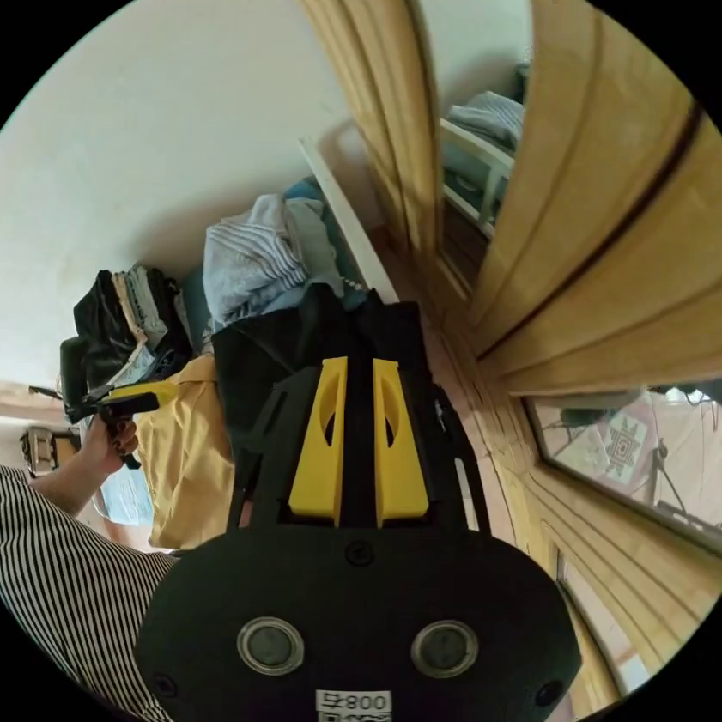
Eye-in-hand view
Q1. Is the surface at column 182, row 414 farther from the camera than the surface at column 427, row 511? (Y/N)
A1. Y

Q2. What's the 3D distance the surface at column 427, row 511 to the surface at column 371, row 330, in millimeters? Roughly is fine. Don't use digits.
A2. two hundred eighty-three millimetres

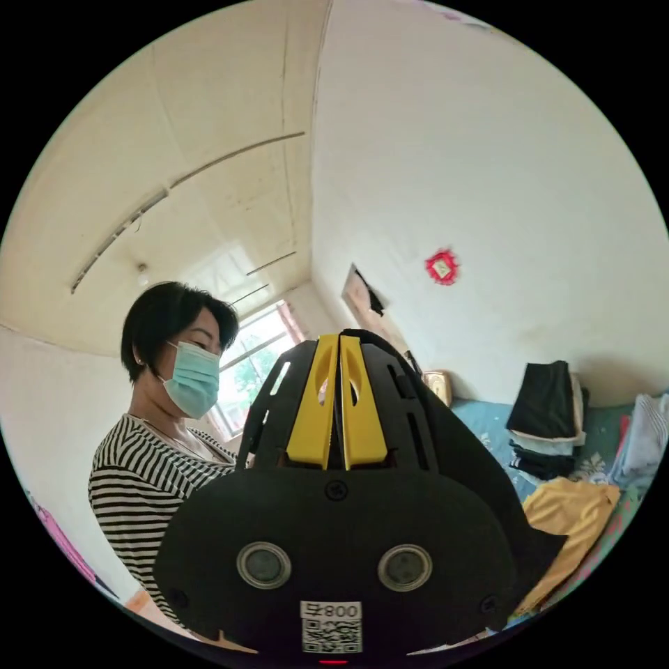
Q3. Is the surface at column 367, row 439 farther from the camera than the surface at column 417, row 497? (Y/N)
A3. Y

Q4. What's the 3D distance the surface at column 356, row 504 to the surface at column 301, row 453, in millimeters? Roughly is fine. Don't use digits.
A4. twenty-six millimetres

